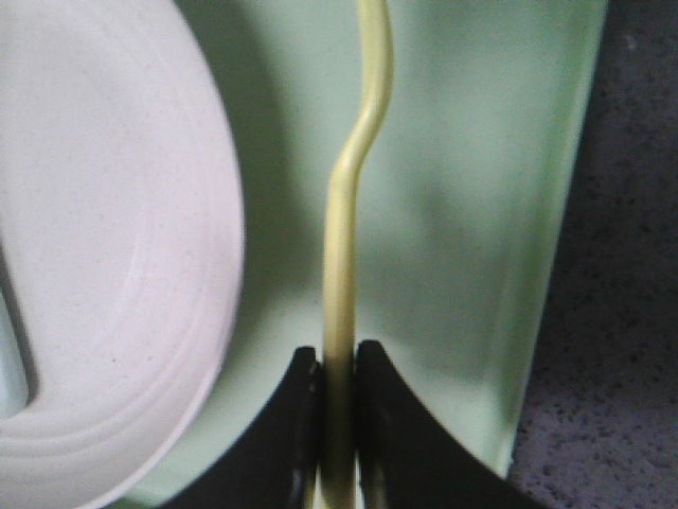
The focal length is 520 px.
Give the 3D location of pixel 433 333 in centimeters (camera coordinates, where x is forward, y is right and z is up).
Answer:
(15.4, 2.9, -2.7)

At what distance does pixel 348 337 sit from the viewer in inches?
4.36

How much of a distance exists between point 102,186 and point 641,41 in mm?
158

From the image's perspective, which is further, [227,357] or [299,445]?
[227,357]

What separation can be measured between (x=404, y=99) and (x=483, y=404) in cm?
8.9

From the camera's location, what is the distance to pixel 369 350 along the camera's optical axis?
0.357 ft

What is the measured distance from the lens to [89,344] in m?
0.172

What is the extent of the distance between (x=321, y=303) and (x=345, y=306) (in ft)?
0.153

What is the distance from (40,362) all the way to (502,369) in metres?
0.147

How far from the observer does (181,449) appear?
6.94 inches

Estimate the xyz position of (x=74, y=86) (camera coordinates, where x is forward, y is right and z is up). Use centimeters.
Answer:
(16.2, -8.0, 4.8)

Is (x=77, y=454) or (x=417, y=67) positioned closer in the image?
(x=417, y=67)

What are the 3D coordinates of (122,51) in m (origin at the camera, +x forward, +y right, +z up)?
(0.155, -0.063, 0.056)

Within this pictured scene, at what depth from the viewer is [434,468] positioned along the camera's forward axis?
2.69 inches

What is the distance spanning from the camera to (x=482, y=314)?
0.149 m

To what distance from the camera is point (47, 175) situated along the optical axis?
6.58 inches

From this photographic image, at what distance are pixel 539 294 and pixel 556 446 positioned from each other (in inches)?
1.90

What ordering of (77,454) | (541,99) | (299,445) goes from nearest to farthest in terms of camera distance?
(299,445) < (541,99) < (77,454)

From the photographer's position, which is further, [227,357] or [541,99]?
[227,357]

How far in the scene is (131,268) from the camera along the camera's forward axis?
16.6 centimetres

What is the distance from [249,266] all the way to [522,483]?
0.105 meters

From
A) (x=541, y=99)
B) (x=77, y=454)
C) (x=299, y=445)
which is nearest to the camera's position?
(x=299, y=445)

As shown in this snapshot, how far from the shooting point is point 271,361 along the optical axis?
165 millimetres
